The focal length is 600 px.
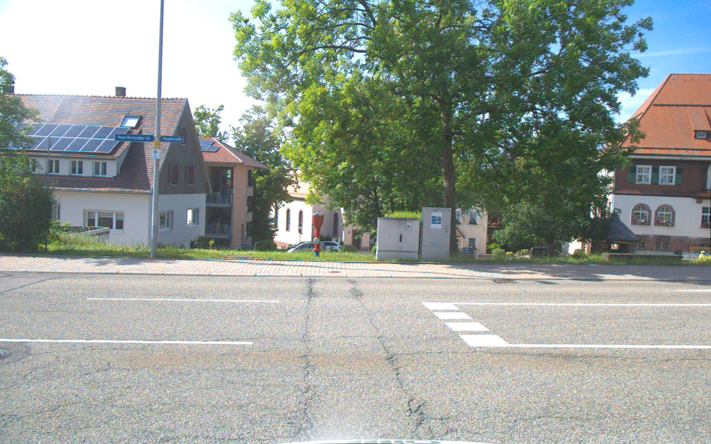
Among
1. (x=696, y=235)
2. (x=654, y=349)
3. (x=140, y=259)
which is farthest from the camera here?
(x=696, y=235)

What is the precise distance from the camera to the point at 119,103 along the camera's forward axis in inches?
1697

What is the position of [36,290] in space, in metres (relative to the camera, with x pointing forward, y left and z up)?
(10.54, 5.73, -1.21)

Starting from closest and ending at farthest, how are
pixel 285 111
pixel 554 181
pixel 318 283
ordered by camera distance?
1. pixel 318 283
2. pixel 554 181
3. pixel 285 111

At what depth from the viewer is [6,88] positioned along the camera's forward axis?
55.4ft

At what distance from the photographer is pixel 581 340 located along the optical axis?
7.38 meters

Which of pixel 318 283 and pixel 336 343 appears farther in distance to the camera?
pixel 318 283

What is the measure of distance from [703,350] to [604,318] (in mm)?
1975

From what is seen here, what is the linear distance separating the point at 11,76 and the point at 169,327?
13797mm

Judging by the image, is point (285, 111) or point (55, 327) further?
point (285, 111)

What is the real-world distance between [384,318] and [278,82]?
11.2 meters

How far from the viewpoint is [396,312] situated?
904 centimetres

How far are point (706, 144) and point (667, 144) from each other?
132 inches

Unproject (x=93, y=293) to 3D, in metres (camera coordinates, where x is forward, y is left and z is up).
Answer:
(10.33, 4.63, -1.24)

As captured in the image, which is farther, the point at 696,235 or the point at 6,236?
the point at 696,235

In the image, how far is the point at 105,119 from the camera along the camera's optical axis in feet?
138

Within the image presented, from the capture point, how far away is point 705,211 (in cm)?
5656

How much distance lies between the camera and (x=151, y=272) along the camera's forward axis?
1329cm

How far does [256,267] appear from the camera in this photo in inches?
558

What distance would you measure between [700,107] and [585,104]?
52307 mm

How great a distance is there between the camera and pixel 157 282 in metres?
11.9

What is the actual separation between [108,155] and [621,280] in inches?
1333

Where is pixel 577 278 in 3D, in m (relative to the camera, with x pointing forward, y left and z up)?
(13.85, -5.01, -1.34)
